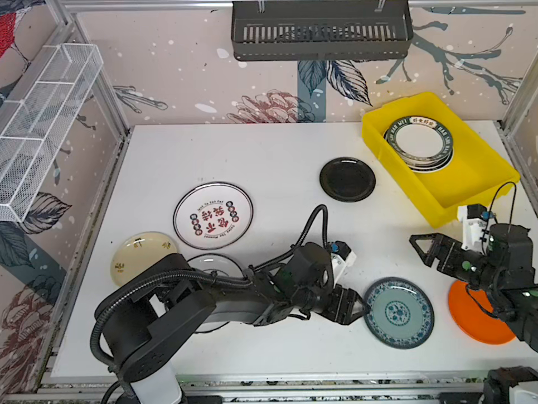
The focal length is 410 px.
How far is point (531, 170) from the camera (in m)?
1.189
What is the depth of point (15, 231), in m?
0.823
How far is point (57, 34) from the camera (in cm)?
95.4
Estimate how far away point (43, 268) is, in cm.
90.4
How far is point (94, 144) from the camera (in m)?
1.152
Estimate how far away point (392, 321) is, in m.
0.860
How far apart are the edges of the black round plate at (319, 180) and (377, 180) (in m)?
0.155
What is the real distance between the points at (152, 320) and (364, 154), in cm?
81.0
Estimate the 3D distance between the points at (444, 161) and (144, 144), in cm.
88.5
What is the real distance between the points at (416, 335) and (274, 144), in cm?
67.9
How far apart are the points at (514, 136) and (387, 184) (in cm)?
50.0
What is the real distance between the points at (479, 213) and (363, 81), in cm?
56.6
